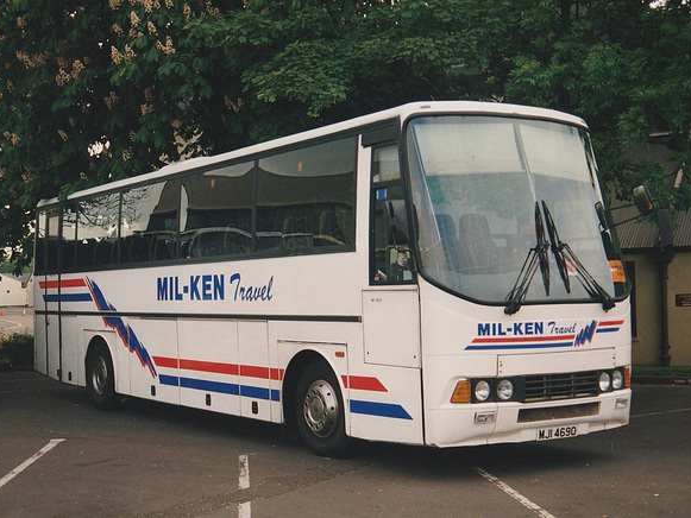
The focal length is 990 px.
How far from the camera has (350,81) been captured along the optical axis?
15970 mm

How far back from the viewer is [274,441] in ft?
39.3

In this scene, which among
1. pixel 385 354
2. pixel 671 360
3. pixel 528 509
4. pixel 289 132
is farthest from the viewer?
pixel 671 360

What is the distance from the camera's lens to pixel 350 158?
33.0ft

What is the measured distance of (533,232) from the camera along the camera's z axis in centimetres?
917

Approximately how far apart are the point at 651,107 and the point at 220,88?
7.50 meters

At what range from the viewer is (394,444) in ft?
36.4

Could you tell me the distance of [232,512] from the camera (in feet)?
25.6

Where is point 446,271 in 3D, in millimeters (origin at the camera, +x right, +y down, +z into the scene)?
(894, 110, 8783)

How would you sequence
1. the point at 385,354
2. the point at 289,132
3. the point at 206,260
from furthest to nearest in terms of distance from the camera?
1. the point at 289,132
2. the point at 206,260
3. the point at 385,354

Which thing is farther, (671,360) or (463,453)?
(671,360)

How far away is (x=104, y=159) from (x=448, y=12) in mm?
6850

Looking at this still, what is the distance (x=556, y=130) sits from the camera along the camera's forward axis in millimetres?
9936

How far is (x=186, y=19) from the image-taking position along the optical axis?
17.1 m

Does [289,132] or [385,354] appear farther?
[289,132]

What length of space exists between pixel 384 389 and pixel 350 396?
0.63 meters

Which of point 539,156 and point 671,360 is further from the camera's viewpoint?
point 671,360

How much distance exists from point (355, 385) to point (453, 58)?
7.73 meters

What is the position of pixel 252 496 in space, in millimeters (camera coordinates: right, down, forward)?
(-792, 2025, 8461)

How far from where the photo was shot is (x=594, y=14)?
16715 mm

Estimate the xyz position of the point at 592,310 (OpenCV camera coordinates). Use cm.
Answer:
(233, 49, 938)

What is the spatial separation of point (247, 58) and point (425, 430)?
9373 millimetres

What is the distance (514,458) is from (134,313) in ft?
21.2
